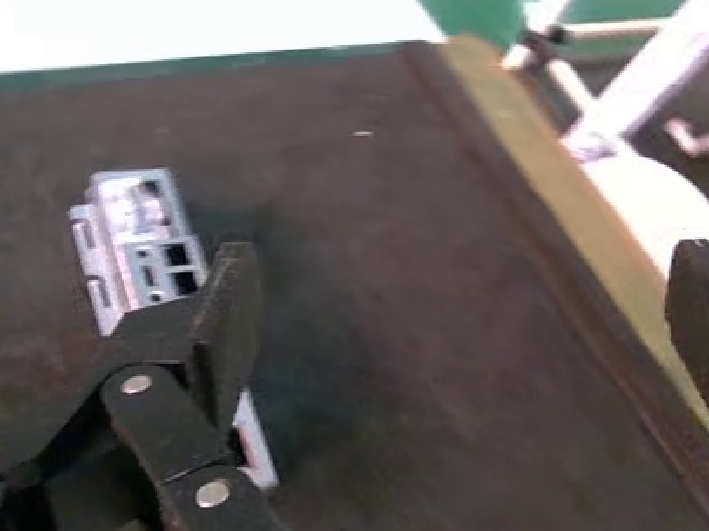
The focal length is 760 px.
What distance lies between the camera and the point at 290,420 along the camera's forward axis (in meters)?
0.268

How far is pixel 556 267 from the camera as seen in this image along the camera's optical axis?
350 millimetres

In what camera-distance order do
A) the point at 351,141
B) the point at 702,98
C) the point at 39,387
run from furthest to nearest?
the point at 702,98 > the point at 351,141 > the point at 39,387

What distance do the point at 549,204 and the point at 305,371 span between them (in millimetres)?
157

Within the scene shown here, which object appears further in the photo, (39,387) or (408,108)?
(408,108)

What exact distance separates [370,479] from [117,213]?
0.124 m

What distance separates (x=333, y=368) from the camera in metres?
0.285

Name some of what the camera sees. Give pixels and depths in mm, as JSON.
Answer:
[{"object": "tray", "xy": [411, 246], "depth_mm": 329}]

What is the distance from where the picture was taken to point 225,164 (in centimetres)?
31.7

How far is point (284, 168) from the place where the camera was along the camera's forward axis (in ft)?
1.073

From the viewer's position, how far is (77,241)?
273 mm

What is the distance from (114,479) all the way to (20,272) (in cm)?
16.9

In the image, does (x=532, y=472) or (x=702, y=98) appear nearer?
(x=532, y=472)

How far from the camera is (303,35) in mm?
546

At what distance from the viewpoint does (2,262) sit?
260 millimetres

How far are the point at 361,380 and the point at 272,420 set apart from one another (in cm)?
3.9

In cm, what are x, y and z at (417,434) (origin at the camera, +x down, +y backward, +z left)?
(6.3, -28.4, -2.4)

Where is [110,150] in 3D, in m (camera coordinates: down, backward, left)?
(-0.045, -0.300, 0.093)
